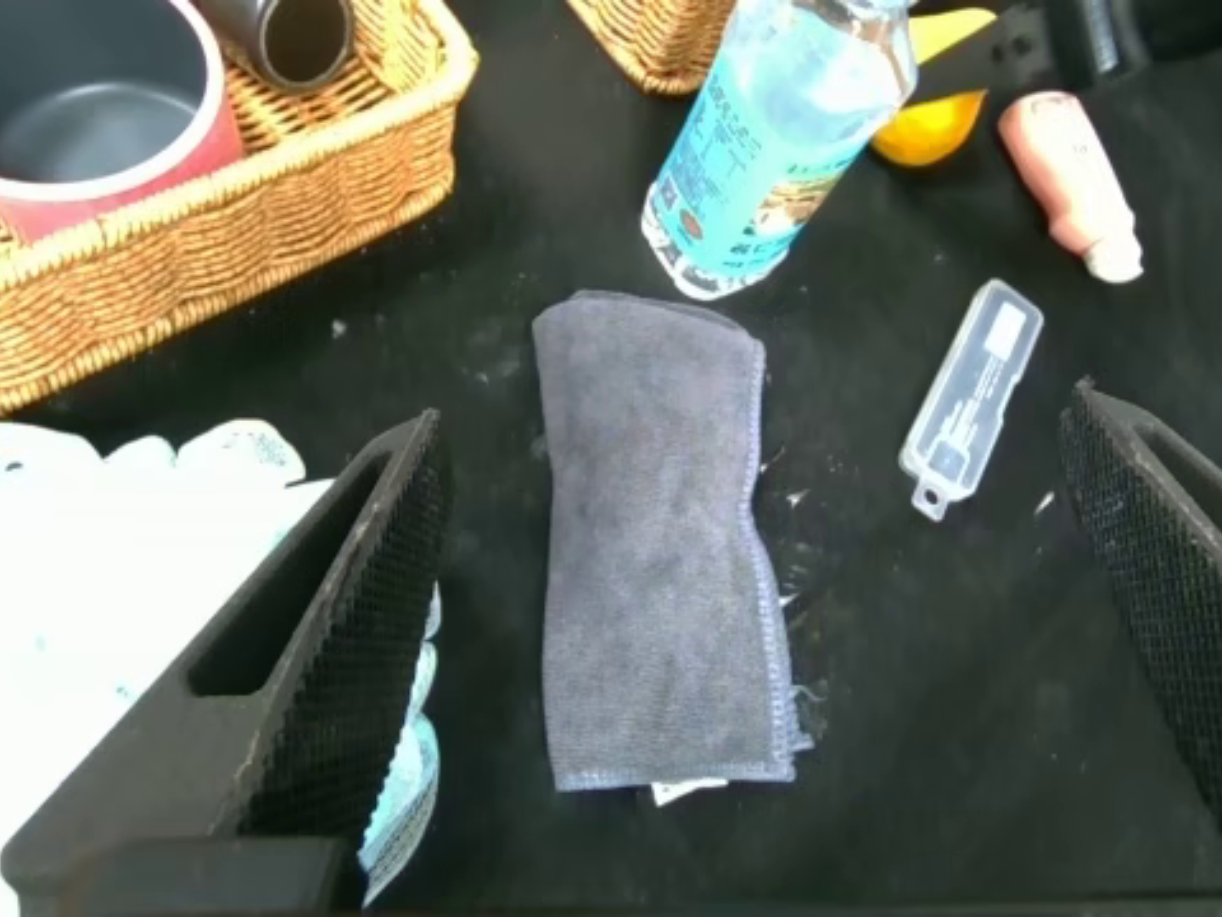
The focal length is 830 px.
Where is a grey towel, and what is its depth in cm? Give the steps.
Pixel: (653, 551)
Endpoints: (655, 300), (678, 781)
Apparent span = sqrt((678 - 655)^2 + (781 - 300)^2) = 482 px
Physical span: about 17.4 cm
Depth = focal length * physical span / apparent span = 830 * 17.4 / 482 = 30.0 cm
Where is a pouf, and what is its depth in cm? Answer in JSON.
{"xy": [44, 510], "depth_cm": 18.9}
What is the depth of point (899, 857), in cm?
30.4
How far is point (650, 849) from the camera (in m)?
0.277
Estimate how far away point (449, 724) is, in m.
0.273
